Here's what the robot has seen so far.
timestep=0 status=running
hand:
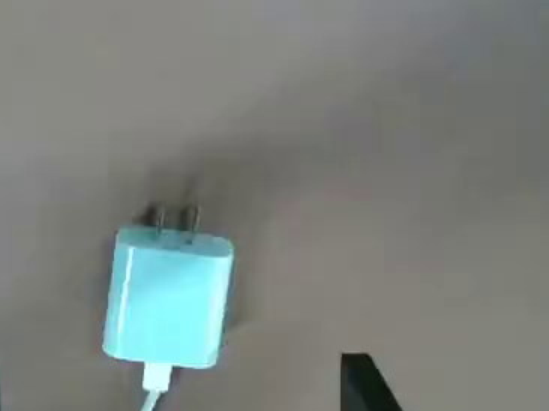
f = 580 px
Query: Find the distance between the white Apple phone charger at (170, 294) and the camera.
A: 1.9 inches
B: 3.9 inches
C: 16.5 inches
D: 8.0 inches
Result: D
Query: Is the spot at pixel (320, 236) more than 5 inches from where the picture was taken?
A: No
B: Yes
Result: B
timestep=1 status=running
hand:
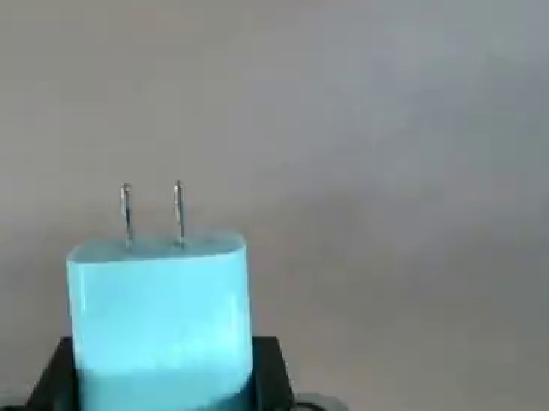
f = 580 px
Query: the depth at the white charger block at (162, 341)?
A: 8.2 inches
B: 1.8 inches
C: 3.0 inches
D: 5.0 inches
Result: D
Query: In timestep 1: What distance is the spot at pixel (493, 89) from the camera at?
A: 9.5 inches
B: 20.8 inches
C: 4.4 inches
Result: A
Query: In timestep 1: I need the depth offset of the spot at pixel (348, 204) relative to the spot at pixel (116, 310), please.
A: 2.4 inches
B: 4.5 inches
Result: B
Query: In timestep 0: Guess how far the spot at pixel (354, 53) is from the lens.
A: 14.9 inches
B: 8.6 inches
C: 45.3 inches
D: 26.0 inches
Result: B
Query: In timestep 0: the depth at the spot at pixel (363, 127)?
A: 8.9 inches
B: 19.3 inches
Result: A
